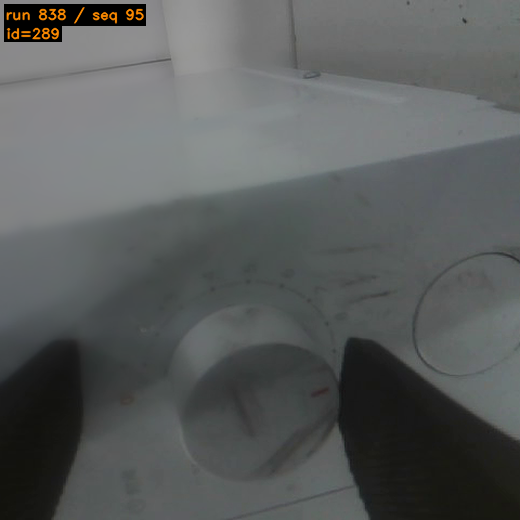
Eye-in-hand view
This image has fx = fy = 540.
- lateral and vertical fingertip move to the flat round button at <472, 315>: right: 0.069 m, then up: 0.003 m
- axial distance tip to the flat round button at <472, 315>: 0.022 m
